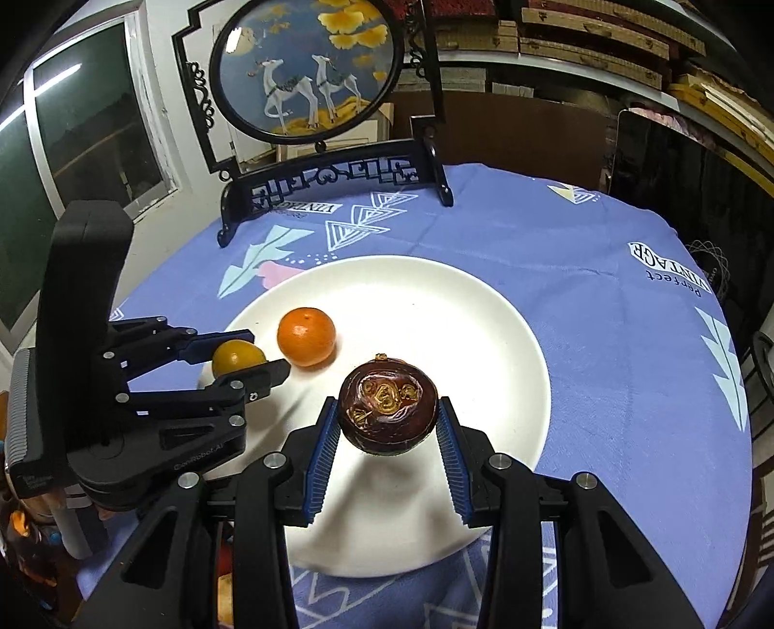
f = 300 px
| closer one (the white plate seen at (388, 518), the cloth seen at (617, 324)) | the white plate |
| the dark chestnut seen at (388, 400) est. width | 38 mm |
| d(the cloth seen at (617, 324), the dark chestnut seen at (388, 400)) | 249 mm |
